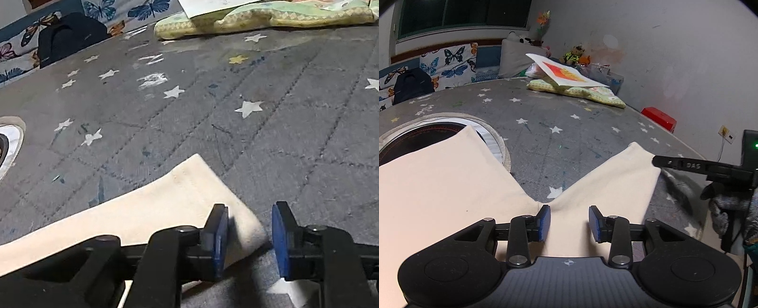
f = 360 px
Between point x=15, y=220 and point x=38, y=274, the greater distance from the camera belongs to point x=15, y=220.
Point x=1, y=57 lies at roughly 1.762 m from the camera.
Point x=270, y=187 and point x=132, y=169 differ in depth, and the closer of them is point x=270, y=187.
